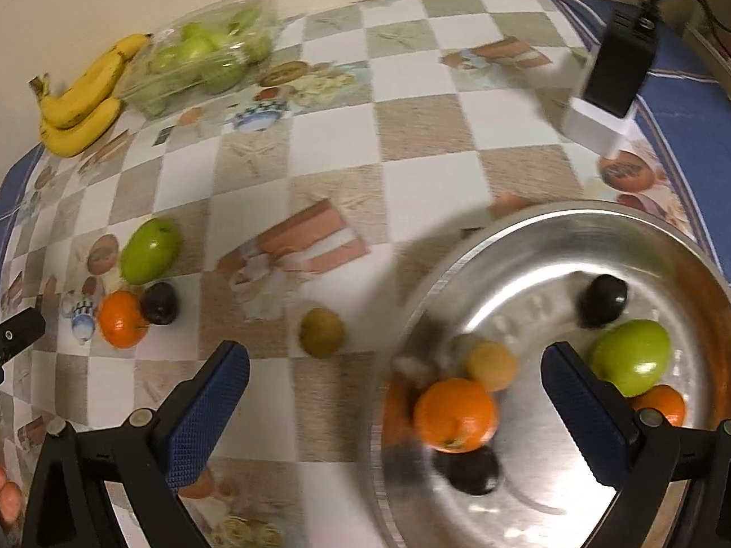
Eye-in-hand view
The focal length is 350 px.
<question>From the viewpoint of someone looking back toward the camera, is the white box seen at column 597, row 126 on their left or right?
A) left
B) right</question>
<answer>A) left</answer>
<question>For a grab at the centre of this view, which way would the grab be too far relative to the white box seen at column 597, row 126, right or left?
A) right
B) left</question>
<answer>B) left</answer>
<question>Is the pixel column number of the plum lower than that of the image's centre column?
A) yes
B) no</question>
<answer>A) yes</answer>
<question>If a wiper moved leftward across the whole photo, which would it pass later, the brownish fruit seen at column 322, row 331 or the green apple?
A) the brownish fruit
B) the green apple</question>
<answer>B) the green apple</answer>
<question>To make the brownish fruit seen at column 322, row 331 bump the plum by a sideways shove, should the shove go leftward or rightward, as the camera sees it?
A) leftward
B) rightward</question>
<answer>A) leftward</answer>
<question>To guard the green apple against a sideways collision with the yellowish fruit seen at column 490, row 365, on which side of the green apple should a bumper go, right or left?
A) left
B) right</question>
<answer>B) right</answer>
